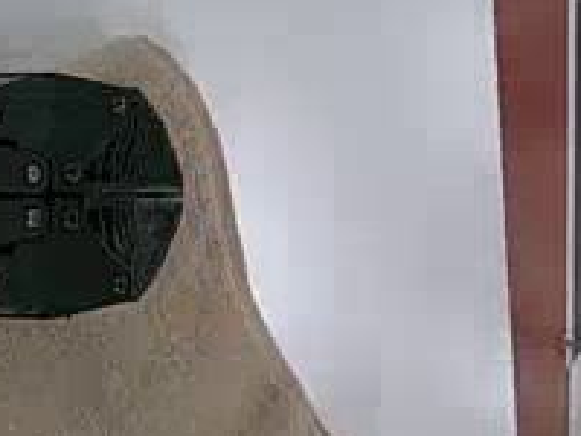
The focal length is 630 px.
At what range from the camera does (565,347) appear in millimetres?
3449

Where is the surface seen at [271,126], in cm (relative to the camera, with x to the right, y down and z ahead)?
(-0.8, -4.4, 30.9)

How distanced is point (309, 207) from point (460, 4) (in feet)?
0.58

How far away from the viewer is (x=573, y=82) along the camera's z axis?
286.2 centimetres

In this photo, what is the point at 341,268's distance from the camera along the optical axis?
36.9cm

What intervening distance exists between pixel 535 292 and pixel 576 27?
1.30 meters

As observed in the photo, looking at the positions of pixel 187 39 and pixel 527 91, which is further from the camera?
pixel 527 91

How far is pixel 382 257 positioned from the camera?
15.61 inches

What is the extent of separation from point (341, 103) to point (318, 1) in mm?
55

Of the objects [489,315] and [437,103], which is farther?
[489,315]

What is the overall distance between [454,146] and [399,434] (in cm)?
21.2

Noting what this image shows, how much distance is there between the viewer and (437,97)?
1.320ft

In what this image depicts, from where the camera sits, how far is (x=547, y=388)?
11.145 ft

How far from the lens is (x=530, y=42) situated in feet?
7.93

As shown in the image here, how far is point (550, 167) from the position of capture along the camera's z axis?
2834 mm

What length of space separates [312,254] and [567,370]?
3.74m

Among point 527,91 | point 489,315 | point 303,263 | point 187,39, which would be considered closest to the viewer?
point 187,39

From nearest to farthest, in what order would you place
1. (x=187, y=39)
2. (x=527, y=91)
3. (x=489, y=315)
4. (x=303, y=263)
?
(x=187, y=39) → (x=303, y=263) → (x=489, y=315) → (x=527, y=91)

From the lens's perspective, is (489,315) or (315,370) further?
(489,315)

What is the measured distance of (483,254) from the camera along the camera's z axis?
0.49 m

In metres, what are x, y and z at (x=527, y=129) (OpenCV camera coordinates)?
(1.001, -0.375, 2.536)

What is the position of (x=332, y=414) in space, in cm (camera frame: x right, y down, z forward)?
(2.7, 12.1, 39.3)

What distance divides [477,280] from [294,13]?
28.7 cm
